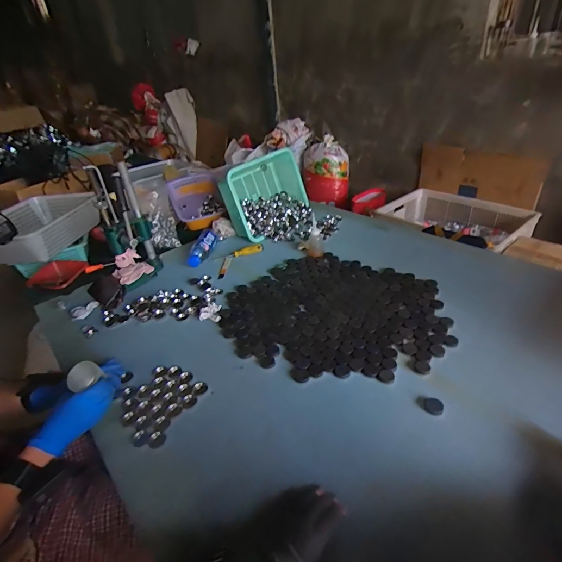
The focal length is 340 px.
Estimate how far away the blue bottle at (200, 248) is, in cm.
128.8
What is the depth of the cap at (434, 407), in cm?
67.1
